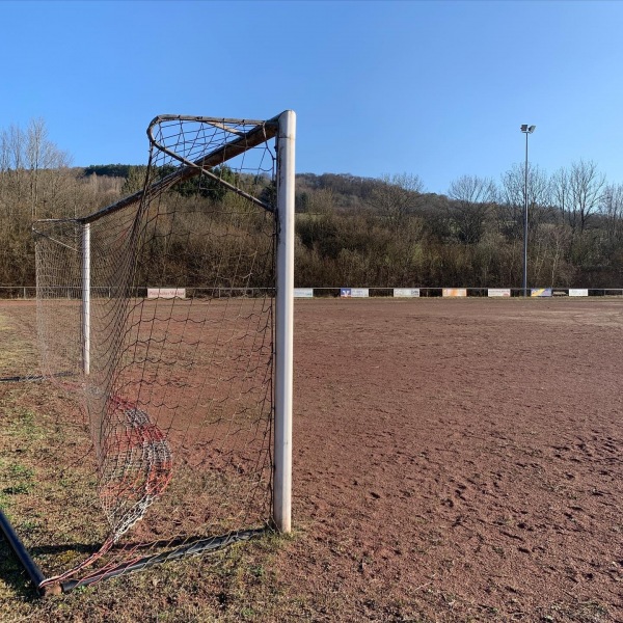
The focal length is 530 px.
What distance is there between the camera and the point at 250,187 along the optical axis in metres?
3.82

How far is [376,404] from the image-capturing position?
286 inches

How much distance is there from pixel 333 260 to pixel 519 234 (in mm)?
25957

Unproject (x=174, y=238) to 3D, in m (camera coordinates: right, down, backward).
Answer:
(-1.74, -0.94, -6.77)

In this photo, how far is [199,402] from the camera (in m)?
7.11

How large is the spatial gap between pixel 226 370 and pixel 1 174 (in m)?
38.5

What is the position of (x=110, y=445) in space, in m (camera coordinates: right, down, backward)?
(-1.87, 1.25, -4.93)

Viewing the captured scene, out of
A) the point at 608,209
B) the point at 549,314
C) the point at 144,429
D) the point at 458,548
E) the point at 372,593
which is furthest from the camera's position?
the point at 608,209

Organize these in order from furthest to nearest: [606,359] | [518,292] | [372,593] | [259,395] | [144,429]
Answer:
1. [518,292]
2. [606,359]
3. [259,395]
4. [144,429]
5. [372,593]

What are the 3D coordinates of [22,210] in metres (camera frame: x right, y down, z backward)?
(-19.62, -6.87, -35.94)

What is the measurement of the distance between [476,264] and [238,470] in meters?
51.1

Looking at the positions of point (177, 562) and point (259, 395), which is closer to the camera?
point (177, 562)

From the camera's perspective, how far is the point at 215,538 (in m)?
3.25

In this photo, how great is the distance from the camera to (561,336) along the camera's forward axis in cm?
1606

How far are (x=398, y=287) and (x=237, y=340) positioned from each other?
3676 cm

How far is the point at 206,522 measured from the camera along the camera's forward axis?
3.52 m

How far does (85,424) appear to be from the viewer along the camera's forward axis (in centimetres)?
593

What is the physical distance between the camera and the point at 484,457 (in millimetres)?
5043

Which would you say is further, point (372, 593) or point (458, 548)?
point (458, 548)

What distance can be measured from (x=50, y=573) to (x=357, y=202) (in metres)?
62.8

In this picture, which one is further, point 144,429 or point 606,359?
point 606,359

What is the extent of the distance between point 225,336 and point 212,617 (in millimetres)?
12553

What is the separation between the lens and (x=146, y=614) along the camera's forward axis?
8.30ft
